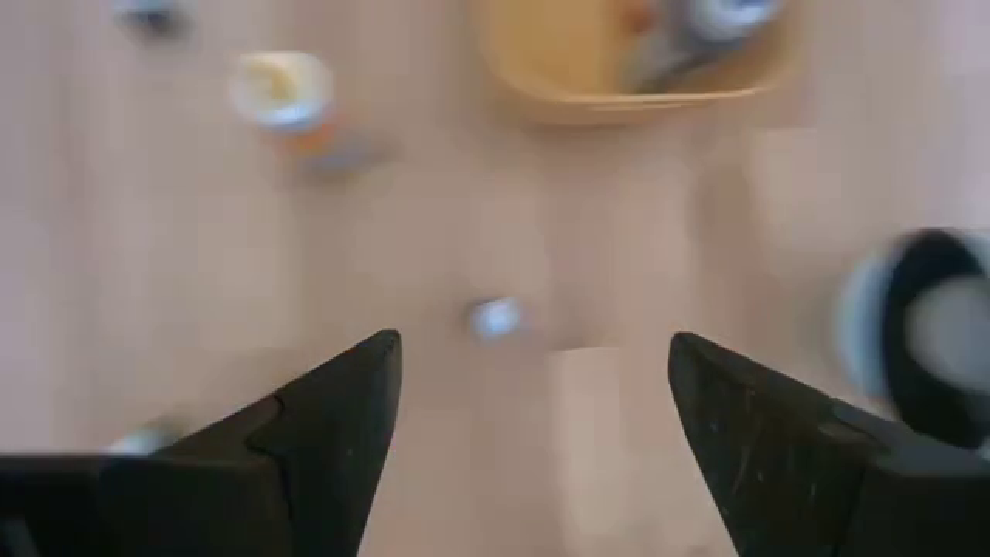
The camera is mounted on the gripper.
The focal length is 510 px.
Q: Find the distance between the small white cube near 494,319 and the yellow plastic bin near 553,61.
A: 15.1 cm
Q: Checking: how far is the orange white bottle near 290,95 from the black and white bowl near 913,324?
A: 30.3 cm or so.
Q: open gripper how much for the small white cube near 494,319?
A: I'd put it at 2.7 cm.
